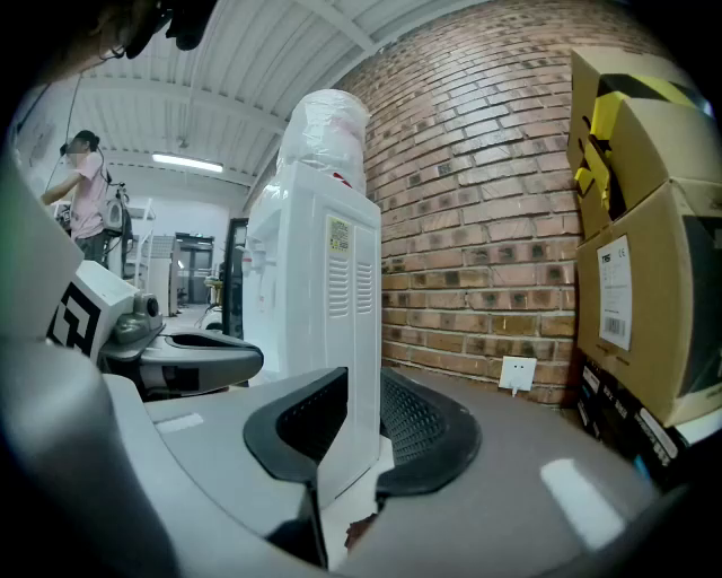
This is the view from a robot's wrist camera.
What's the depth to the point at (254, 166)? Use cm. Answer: 265.4 centimetres
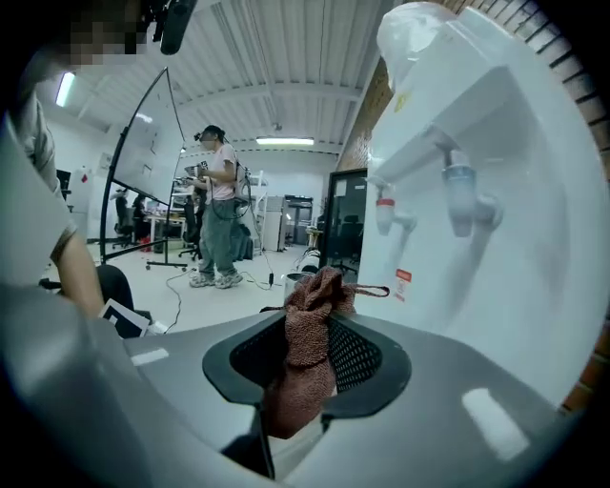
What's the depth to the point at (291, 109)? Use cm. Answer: 218.9 centimetres
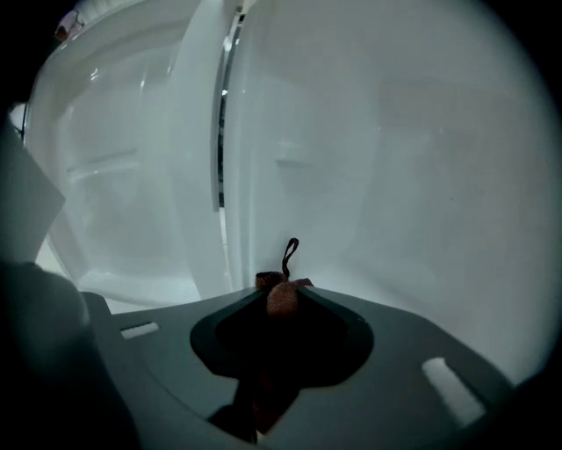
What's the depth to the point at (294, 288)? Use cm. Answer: 9.4 centimetres
